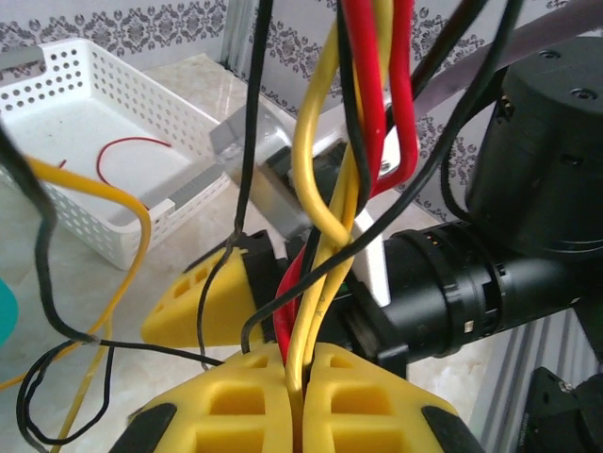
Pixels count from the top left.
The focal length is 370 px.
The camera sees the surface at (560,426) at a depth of 0.385 m.
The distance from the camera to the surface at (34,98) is 0.486 m.
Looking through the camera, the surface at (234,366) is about 0.078 m away.
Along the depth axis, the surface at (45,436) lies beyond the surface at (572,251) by 0.159 m.
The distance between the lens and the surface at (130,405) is 0.321 m.
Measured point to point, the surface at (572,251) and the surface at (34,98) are 0.598 m apart.
